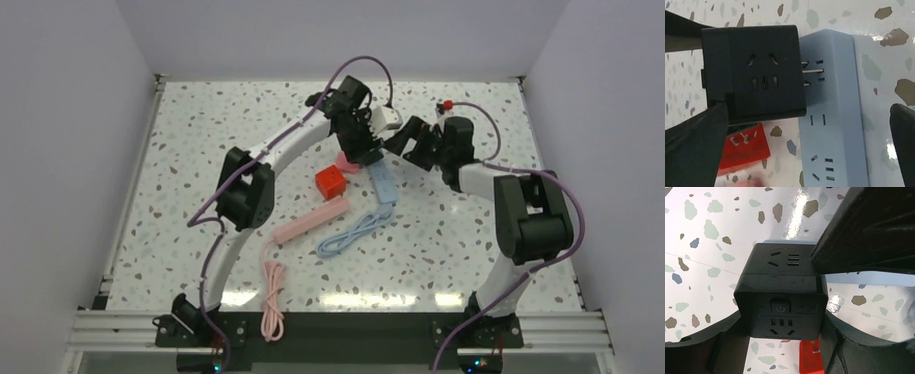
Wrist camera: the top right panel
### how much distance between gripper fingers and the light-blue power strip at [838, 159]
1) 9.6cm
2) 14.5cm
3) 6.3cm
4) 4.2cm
3

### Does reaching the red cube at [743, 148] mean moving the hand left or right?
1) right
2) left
2

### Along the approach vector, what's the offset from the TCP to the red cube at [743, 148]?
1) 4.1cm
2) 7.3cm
1

